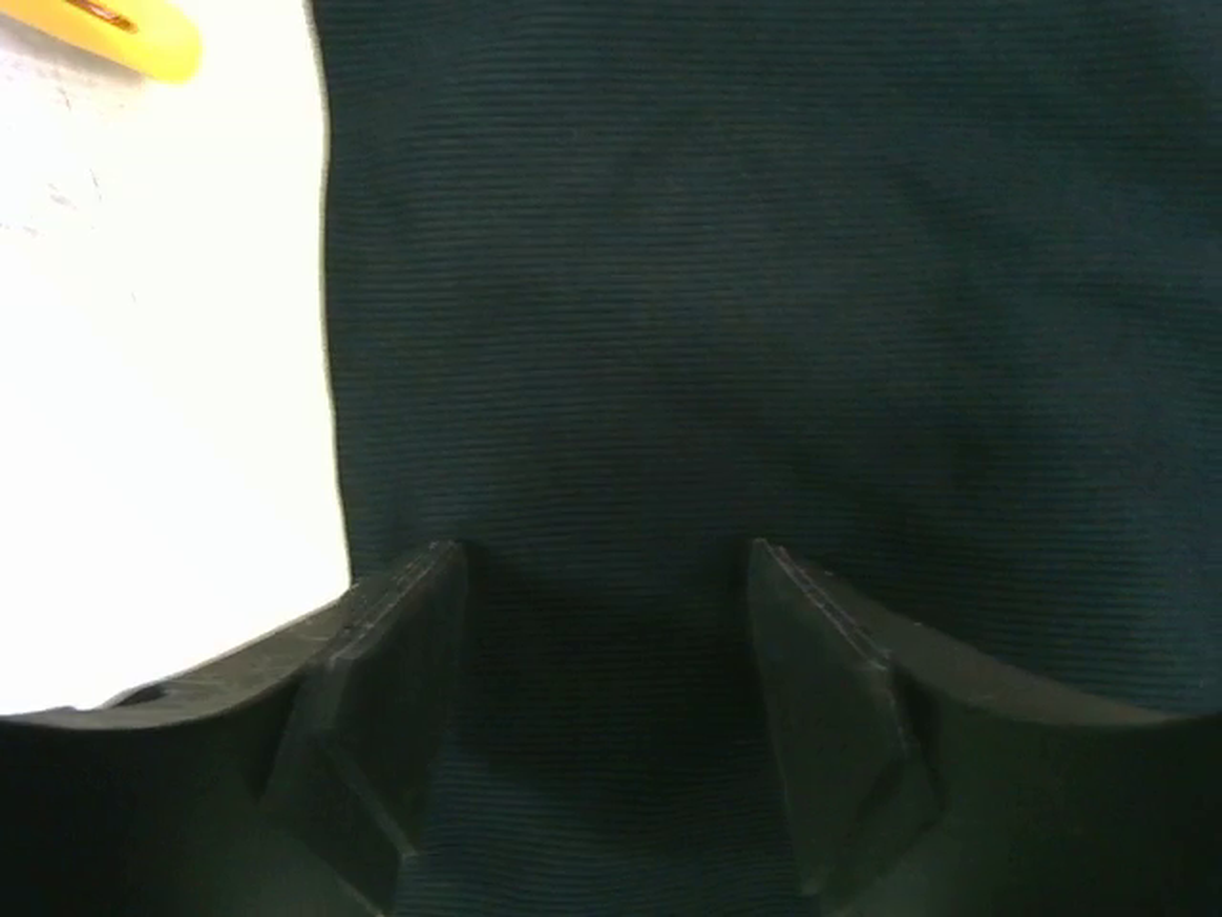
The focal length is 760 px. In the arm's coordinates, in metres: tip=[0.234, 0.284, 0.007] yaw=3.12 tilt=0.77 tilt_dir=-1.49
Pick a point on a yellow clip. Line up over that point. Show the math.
Yellow clip: pixel (146, 37)
Spot straight below the gripper: (592, 550)
Error right in the picture ≈ -0.086 m
Error up in the picture ≈ 0.099 m
Picture right, in the arm's axes = (cos(yaw), sin(yaw)) = (cos(3.12), sin(3.12)) = (-1.000, 0.022)
Picture up, in the arm's axes = (-sin(yaw), cos(yaw)) = (-0.022, -1.000)
Move = error right × picture right + error up × picture up = -0.086 × (-1.000, 0.022) + 0.099 × (-0.022, -1.000) = (0.084, -0.101) m
New position = tip + move = (0.234, 0.284) + (0.084, -0.101) = (0.318, 0.183) m
Distance to move = √(0.084² + (-0.101)²) = 0.131 m
Lined up before moving (within 0.02 m)? 0.131 ≥ 0.02, so no
